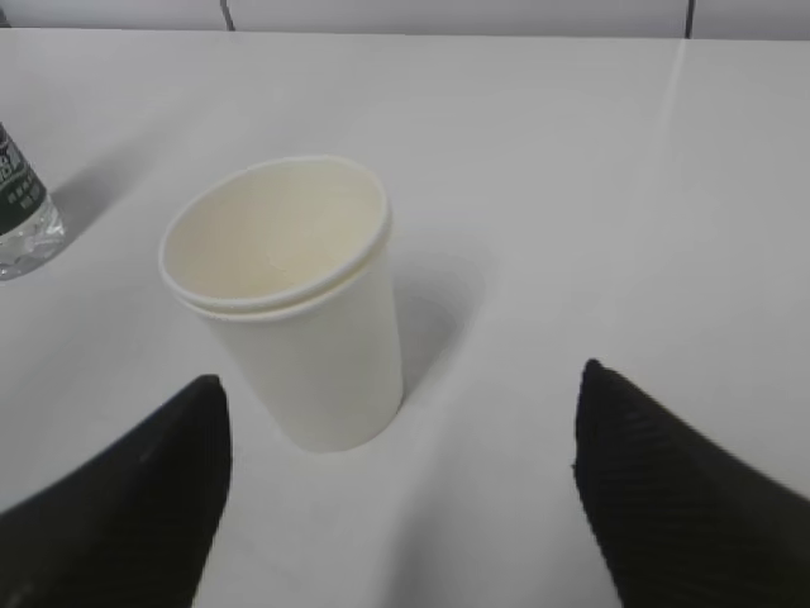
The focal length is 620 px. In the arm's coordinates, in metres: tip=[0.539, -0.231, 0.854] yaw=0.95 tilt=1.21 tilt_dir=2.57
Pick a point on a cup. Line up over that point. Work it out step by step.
Cup: at (298, 304)
Going straight down, the gripper lands at: (437, 585)
Error right in the image ≈ -0.030 m
Error up in the image ≈ 0.049 m
Image right, in the arm's axes = (cos(yaw), sin(yaw)) = (cos(0.95), sin(0.95)) = (0.582, 0.813)
Image up, in the arm's axes = (-sin(yaw), cos(yaw)) = (-0.813, 0.582)
Move = error right × image right + error up × image up = -0.030 × (0.582, 0.813) + 0.049 × (-0.813, 0.582) = (-0.057, 0.004) m
New position = tip + move = (0.539, -0.231) + (-0.057, 0.004) = (0.482, -0.227) m
Distance to move = √((-0.057)² + 0.004²) = 0.057 m
Lined up already (within 0.02 m)? 0.057 ≥ 0.02, so no
